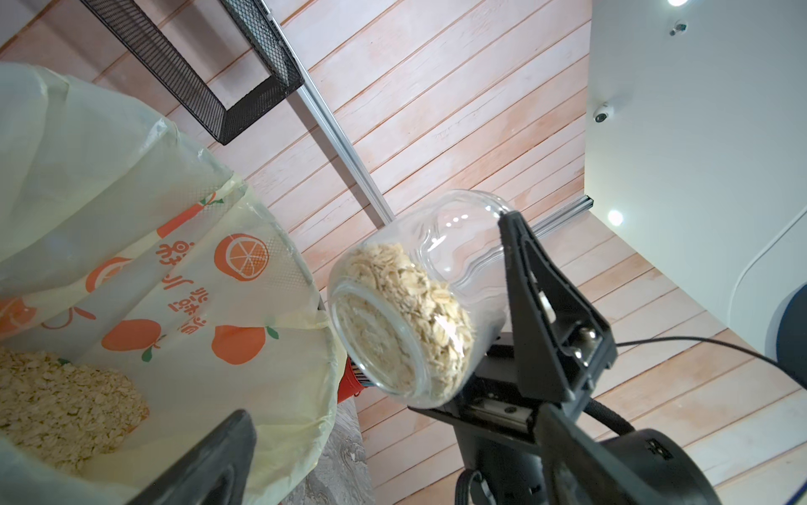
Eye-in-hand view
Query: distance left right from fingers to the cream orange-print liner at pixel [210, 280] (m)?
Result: 0.190 m left
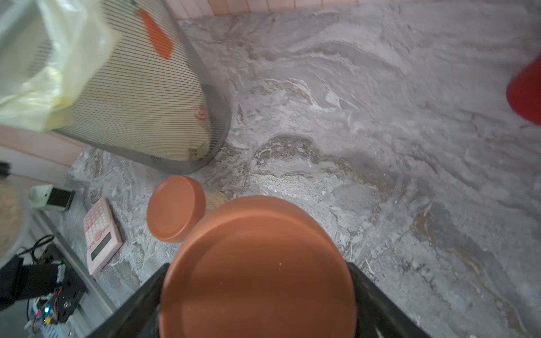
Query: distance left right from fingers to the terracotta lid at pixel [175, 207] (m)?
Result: 0.112 m left
